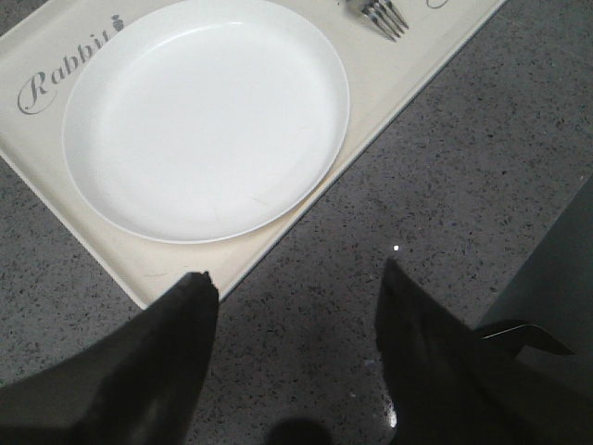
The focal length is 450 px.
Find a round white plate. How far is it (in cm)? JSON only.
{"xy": [207, 118], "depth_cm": 30.7}
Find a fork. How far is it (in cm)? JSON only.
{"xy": [392, 30], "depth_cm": 32.1}
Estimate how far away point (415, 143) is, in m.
0.289
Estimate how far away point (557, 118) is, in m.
0.286
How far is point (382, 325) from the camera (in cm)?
11.7
